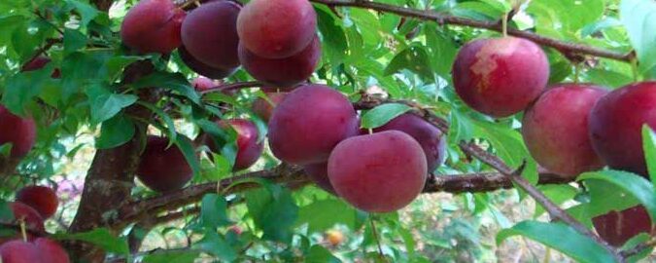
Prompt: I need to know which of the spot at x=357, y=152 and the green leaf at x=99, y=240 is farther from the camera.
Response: the green leaf at x=99, y=240

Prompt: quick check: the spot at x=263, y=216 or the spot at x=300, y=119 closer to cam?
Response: the spot at x=300, y=119

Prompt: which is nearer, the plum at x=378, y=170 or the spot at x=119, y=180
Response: the plum at x=378, y=170

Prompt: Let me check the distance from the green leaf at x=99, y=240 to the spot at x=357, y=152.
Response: 16.9 centimeters

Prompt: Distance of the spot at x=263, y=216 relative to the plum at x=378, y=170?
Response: 14.1 centimeters

